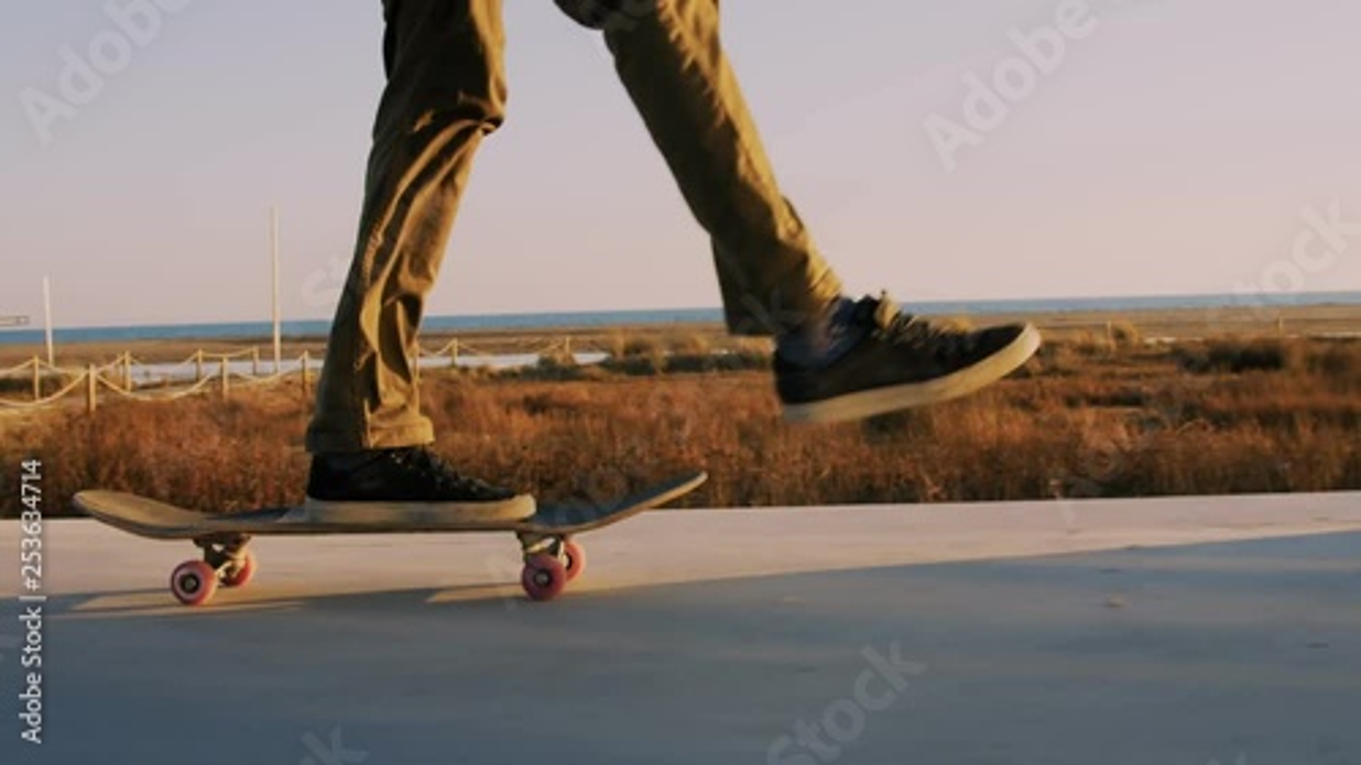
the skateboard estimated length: 0.77 metres
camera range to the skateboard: 3.08 metres
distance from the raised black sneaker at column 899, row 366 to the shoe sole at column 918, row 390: 0.04 metres
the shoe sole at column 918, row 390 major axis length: 0.30 metres
